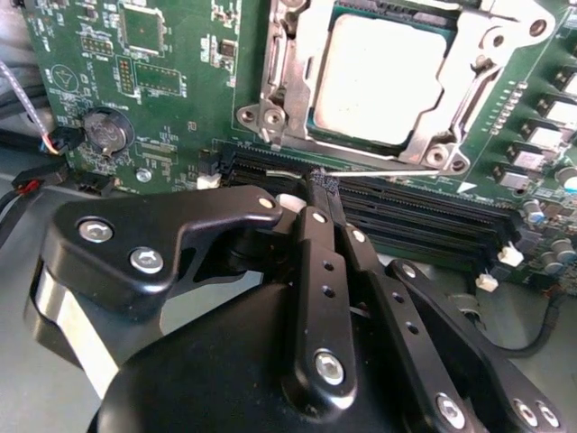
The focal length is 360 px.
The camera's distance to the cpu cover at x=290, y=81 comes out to 136 millimeters.
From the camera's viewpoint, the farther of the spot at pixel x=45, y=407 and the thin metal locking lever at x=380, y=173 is the thin metal locking lever at x=380, y=173.
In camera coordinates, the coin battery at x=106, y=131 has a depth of 167 millimeters.
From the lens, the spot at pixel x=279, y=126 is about 151 millimeters away.
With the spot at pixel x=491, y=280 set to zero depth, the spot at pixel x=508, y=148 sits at -26 millimeters.
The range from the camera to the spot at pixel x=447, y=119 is 136 millimeters.
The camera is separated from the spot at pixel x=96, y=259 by 68 millimeters.
